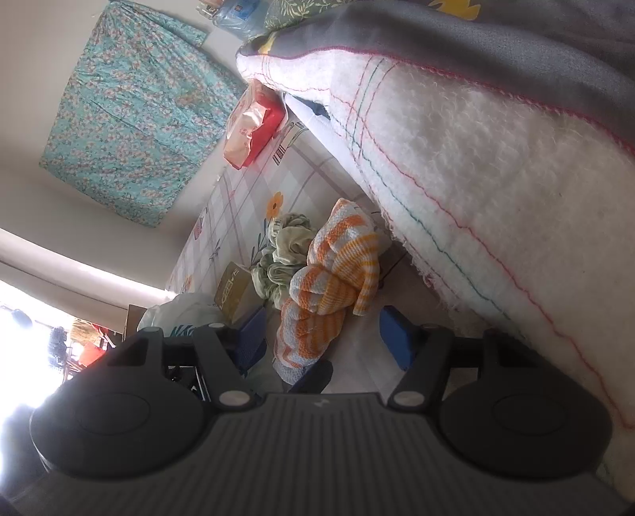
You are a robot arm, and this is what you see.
<question>Are the camera and the towel located at (329, 278) more than 10 inches apart?</question>
<answer>No</answer>
<question>Let me check the distance from pixel (230, 140) to the towel located at (329, 278).</question>
<answer>14.8 inches</answer>
<question>Identify whichever of pixel (188, 195) and pixel (347, 39) lies farther from the camera.</question>
<answer>Pixel (188, 195)</answer>
<question>Tell me the distance between the camera and pixel (127, 27).</question>
<answer>45.9 inches</answer>
<question>Range to pixel (442, 253)?</question>
<answer>4.2 inches</answer>
<question>What distance separates pixel (170, 193) from the camera?</question>
<answer>75.8 inches</answer>
